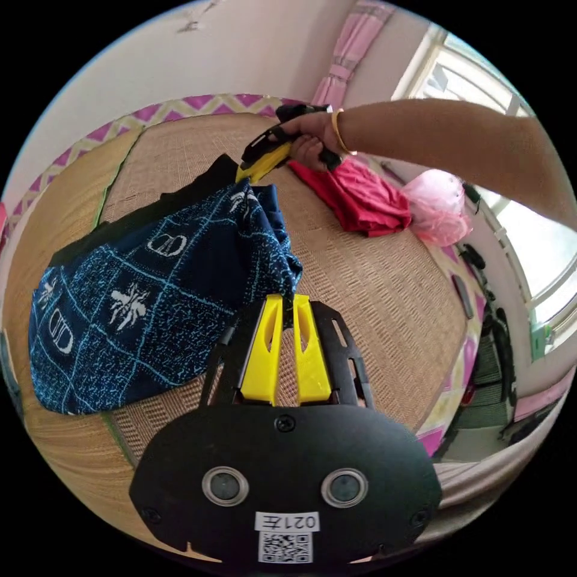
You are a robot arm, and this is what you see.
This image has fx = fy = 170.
How far back from the lens is point (305, 434)? Measure in millimeters. Format: JSON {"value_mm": 42}
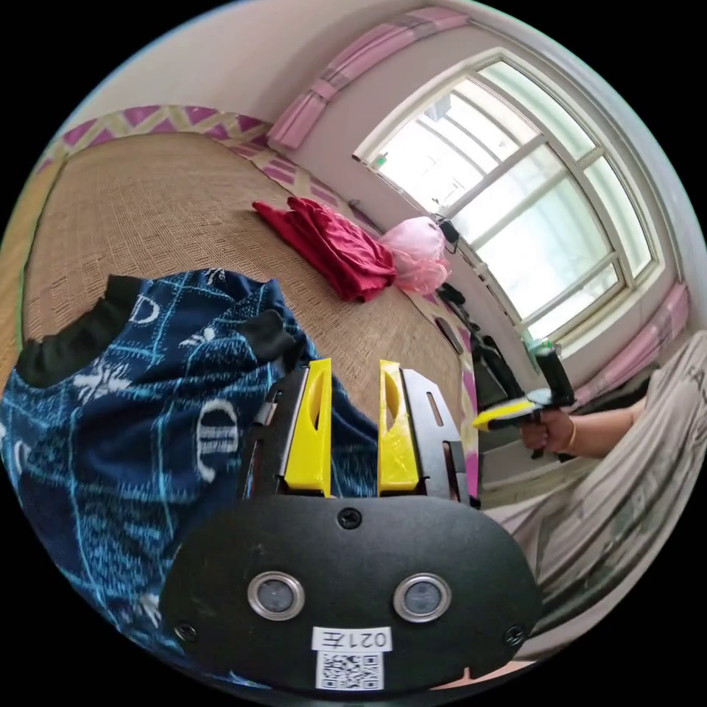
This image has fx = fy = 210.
How far back from the lens is point (204, 505)? Measure in millimeters. Format: JSON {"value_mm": 146}
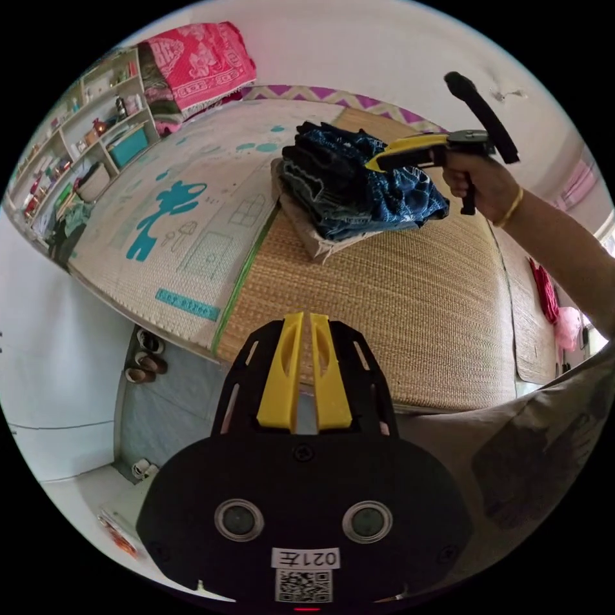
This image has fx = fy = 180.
How far back from the lens is point (416, 177)? Measure in millimeters. Format: JSON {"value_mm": 309}
